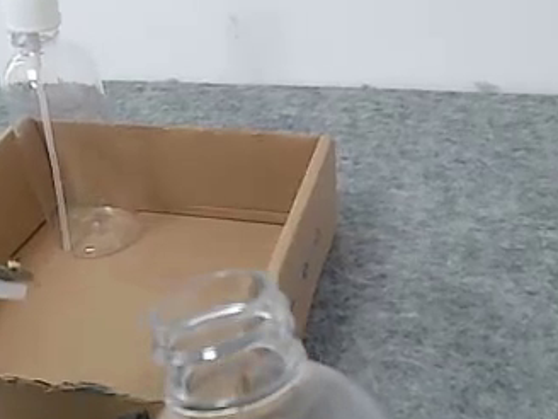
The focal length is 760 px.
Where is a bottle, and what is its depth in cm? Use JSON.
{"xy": [53, 87], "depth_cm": 33.3}
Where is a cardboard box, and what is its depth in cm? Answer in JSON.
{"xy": [227, 208], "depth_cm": 38.7}
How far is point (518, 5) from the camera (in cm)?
43.1
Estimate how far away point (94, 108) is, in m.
0.350
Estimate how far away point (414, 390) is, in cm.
29.3
